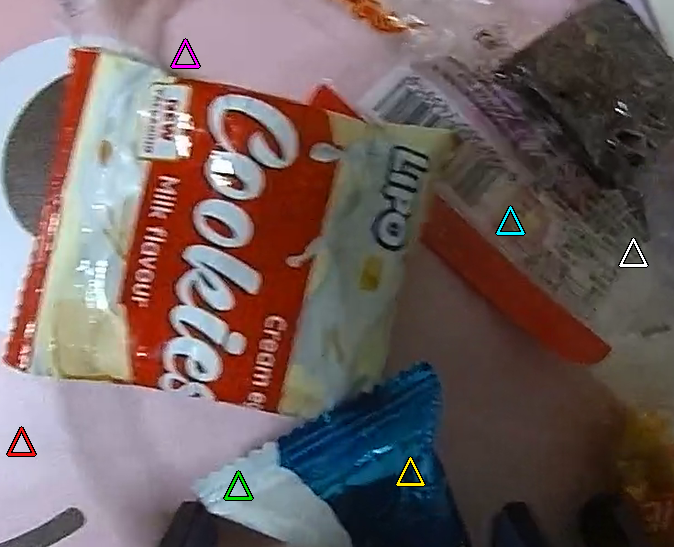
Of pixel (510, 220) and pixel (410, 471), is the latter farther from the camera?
No
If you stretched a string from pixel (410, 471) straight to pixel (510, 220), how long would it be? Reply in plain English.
approx 2.3 inches
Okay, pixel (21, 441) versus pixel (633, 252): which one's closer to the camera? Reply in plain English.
That's pixel (21, 441).
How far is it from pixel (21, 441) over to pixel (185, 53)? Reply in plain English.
My estimate is 3.6 inches.
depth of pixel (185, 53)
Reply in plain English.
It's about 4.5 inches away.
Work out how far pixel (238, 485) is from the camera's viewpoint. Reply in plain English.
Close to 3.9 inches.
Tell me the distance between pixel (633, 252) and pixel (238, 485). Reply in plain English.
My estimate is 4.5 inches.
